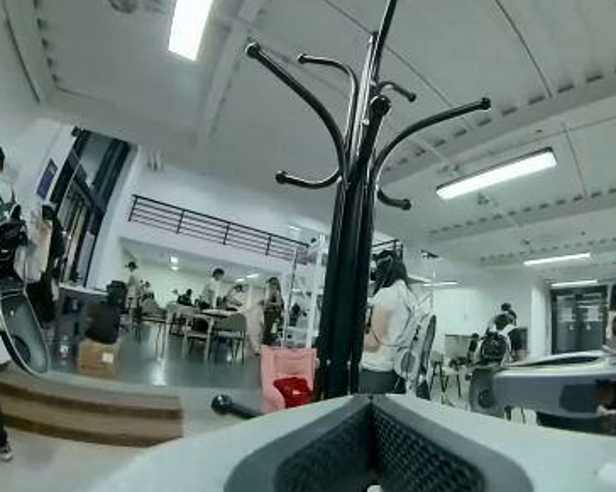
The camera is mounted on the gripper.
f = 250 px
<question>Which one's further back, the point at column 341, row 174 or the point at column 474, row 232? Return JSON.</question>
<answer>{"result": "point at column 474, row 232"}</answer>
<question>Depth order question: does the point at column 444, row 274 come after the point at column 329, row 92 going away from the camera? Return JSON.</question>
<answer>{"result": true}</answer>
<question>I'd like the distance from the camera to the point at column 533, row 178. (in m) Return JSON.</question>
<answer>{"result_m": 2.17}</answer>
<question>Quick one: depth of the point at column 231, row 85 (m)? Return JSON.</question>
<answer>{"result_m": 2.04}</answer>
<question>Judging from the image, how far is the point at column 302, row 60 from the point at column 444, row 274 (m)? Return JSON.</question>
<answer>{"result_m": 4.45}</answer>
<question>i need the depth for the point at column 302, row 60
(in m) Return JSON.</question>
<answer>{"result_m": 0.52}</answer>
